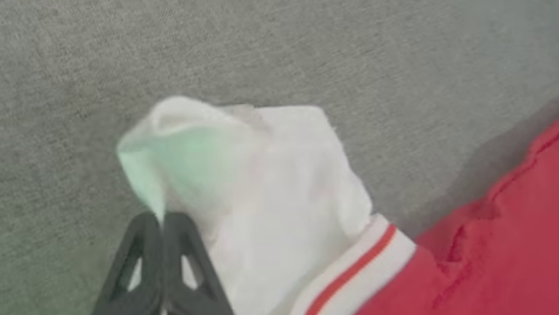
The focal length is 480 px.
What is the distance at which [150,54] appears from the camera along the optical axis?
0.16 metres

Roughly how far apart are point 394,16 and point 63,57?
15.2cm

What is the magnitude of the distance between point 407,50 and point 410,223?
0.261ft

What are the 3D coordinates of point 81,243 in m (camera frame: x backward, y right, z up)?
(-0.133, -0.058, -0.025)

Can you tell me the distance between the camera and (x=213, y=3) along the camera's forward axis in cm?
18.1

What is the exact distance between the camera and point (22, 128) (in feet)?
0.44

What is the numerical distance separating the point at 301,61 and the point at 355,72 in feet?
0.09

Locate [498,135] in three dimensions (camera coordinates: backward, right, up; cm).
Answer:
(-26.0, 10.4, 1.1)

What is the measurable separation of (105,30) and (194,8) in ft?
0.12

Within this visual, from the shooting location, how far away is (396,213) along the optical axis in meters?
0.21

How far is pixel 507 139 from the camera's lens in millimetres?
263

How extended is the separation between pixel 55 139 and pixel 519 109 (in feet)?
0.76

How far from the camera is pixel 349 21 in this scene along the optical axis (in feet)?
0.71

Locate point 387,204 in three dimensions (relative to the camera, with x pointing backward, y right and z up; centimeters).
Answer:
(-20.6, 4.2, -1.8)

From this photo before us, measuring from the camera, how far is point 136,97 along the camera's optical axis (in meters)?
0.16

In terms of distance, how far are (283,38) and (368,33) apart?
0.05 m

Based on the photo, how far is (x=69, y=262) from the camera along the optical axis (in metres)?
0.13

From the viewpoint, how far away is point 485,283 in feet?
0.67
